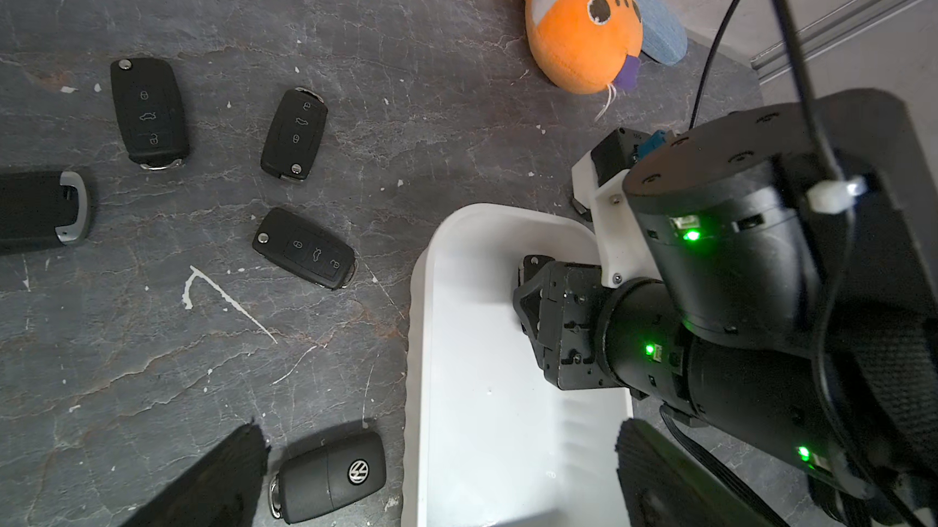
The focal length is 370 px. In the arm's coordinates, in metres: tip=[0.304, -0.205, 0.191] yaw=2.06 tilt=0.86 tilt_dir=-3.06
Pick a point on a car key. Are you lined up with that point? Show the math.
Car key: at (298, 246)
Where the gripper would land if lowered vertically: (334, 395)
Gap right in the picture ≈ -0.033 m
Gap up in the picture ≈ 0.090 m
Picture right, in the arm's axes = (cos(yaw), sin(yaw)) = (cos(2.06), sin(2.06)) = (-0.470, 0.883)
Picture up, in the arm's axes = (-sin(yaw), cos(yaw)) = (-0.883, -0.470)
Move = gap right · picture right + gap up · picture up = -0.033 · (-0.470, 0.883) + 0.090 · (-0.883, -0.470) = (-0.064, -0.071) m
Target = tip + move = (0.304, -0.205) + (-0.064, -0.071) = (0.240, -0.276) m
Distance to move = √((-0.064)² + (-0.071)²) = 0.096 m
Lined up (within 0.02 m)? 0.096 ≥ 0.02, so no
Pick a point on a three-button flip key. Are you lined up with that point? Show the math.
Three-button flip key: at (145, 94)
Where the gripper would land if lowered vertically: (334, 395)
Gap right in the picture ≈ -0.132 m
Gap up in the picture ≈ 0.170 m
Picture right, in the arm's axes = (cos(yaw), sin(yaw)) = (cos(2.06), sin(2.06)) = (-0.470, 0.883)
Picture up, in the arm's axes = (-sin(yaw), cos(yaw)) = (-0.883, -0.470)
Move = gap right · picture right + gap up · picture up = -0.132 · (-0.470, 0.883) + 0.170 · (-0.883, -0.470) = (-0.088, -0.196) m
Target = tip + move = (0.304, -0.205) + (-0.088, -0.196) = (0.216, -0.401) m
Distance to move = √((-0.088)² + (-0.196)²) = 0.215 m
Lined up (within 0.02 m)? 0.215 ≥ 0.02, so no
